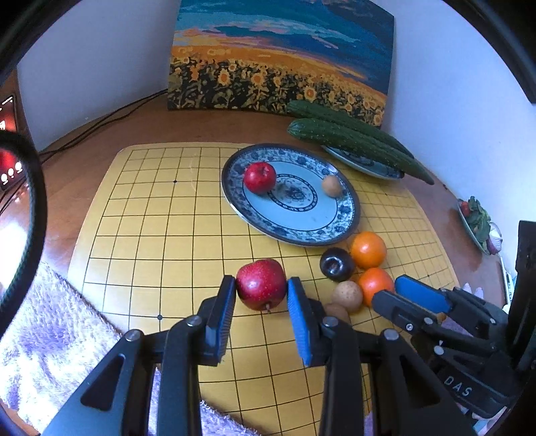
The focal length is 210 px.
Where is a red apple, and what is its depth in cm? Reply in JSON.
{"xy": [261, 280], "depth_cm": 11.1}
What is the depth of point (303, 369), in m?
0.114
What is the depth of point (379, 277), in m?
0.137
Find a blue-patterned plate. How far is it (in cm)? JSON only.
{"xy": [296, 214], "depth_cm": 19.3}
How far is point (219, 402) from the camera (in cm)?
9.2
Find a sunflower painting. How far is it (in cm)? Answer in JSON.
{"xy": [239, 53], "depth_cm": 27.1}
